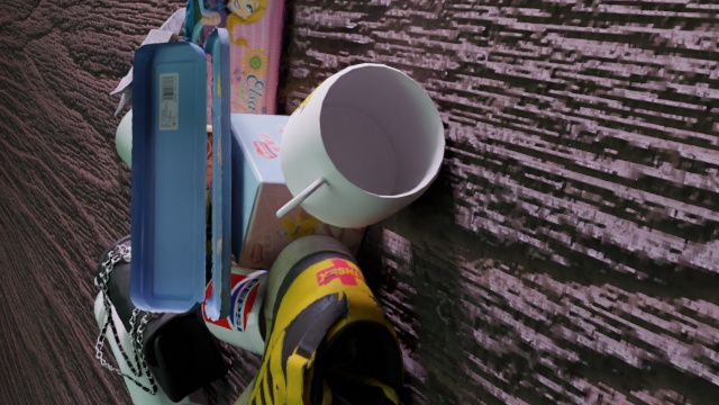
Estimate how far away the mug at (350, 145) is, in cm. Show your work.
Edges: (280, 145), (445, 145)
Real span ≈ 10.5 cm
Span in pixels = 445 - 280 = 165 px
Focal length ≈ 1030 px
Depth = focal length × real span / span in pixels = 1030 × 10.5 / 165 = 65.5 cm
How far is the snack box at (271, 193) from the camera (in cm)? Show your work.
Edges: (264, 114), (264, 268)
Real span ≈ 11.5 cm
Span in pixels = 268 - 114 = 154 px
Depth = focal length × real span / span in pixels = 1030 × 11.5 / 154 = 76.9 cm
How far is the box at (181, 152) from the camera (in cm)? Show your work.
Edges: (181, 41), (181, 312)
Real span ≈ 20.3 cm
Span in pixels = 312 - 41 = 271 px
Depth = focal length × real span / span in pixels = 1030 × 20.3 / 271 = 77.2 cm
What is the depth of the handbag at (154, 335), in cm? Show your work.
Edges: (111, 246), (196, 391)
Real span ≈ 17.0 cm
Span in pixels = √((196 - 111)² + (391 - 246)²) = 168 px
Depth = focal length × real span / span in pixels = 1030 × 17.0 / 168 = 104.2 cm
